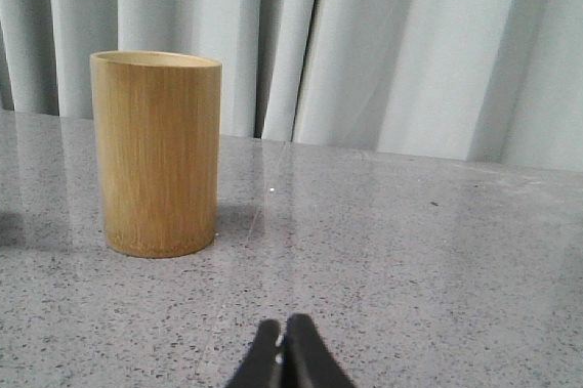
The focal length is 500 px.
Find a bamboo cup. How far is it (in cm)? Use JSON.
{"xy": [159, 155], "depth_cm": 31.6}
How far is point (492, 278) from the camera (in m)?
0.36
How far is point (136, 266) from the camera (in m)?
0.33
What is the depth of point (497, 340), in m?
0.29
